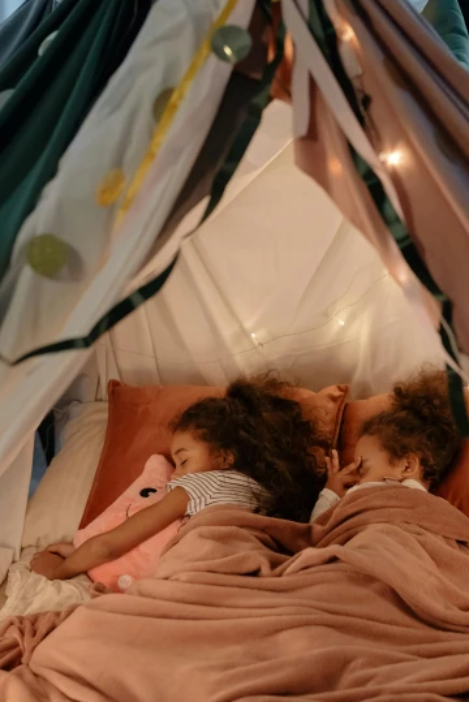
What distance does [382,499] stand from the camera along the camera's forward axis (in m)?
1.82

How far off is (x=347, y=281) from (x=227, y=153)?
43.6 inches

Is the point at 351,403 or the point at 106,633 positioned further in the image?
the point at 351,403

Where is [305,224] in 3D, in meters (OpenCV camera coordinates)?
(0.18, -0.33, 2.34)

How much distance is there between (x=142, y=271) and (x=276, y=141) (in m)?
0.59

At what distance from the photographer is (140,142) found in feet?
3.92

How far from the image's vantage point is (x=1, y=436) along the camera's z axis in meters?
1.12

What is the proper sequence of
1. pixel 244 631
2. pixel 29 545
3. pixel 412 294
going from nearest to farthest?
pixel 412 294 → pixel 244 631 → pixel 29 545

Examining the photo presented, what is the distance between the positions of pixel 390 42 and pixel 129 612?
1.01m

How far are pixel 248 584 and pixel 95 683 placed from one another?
31 cm

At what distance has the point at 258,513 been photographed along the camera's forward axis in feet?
6.40

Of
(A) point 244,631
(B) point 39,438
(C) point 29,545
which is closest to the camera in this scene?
(A) point 244,631

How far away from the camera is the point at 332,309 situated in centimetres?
234

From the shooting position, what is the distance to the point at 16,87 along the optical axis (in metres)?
1.33

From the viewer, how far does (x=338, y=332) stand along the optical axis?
235cm

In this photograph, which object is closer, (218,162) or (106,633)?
(218,162)

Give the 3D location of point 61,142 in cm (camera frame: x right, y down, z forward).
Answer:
(-23, -28, 123)

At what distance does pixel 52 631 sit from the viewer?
5.38ft

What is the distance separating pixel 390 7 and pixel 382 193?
0.85 ft

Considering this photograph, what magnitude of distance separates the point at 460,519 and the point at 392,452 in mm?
231

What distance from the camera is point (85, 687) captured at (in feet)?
4.73

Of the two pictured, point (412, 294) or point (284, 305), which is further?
point (284, 305)

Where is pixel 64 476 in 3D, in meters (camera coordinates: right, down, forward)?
(-0.42, 0.31, 2.27)
